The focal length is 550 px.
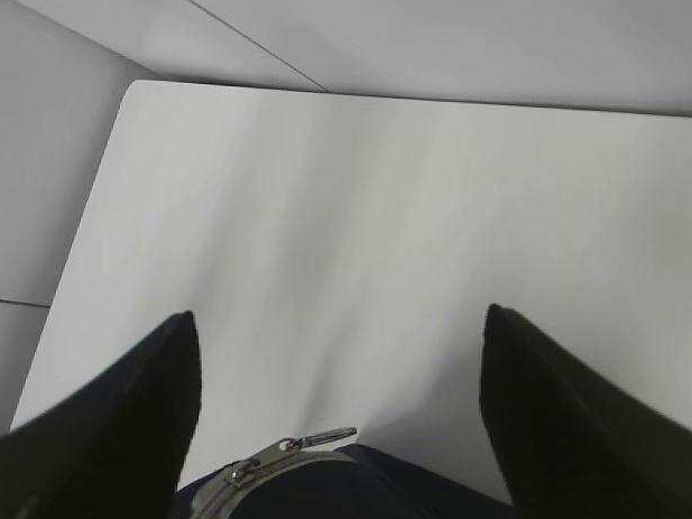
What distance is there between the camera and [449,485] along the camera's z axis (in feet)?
1.010

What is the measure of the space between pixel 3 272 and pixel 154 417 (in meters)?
0.741

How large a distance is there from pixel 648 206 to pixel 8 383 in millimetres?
800

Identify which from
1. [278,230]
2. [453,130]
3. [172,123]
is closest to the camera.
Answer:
[453,130]

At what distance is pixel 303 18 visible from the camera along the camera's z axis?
0.342 m

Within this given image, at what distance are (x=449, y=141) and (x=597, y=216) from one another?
0.110 metres

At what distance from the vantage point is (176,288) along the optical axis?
0.551m

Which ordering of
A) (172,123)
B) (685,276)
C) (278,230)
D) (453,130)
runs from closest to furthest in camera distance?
1. (685,276)
2. (453,130)
3. (278,230)
4. (172,123)

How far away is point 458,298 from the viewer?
1.082 feet

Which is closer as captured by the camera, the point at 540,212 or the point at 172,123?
the point at 540,212

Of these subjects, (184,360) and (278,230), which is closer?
(184,360)

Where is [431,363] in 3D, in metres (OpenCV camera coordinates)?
(0.051, 0.063, 0.334)

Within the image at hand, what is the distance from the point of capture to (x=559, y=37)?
0.250 metres

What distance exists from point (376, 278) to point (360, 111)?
0.439ft

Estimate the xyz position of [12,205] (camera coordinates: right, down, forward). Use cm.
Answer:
(-41.9, -6.8, 69.5)

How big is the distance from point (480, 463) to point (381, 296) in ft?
0.387

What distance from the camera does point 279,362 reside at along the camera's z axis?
0.428 m

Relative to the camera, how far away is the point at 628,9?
21.2 cm

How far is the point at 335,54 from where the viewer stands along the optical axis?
382 millimetres

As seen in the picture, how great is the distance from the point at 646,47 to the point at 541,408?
0.677 feet

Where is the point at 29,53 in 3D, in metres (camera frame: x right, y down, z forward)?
(-0.373, -0.243, 0.643)

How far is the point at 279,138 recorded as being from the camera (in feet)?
1.583
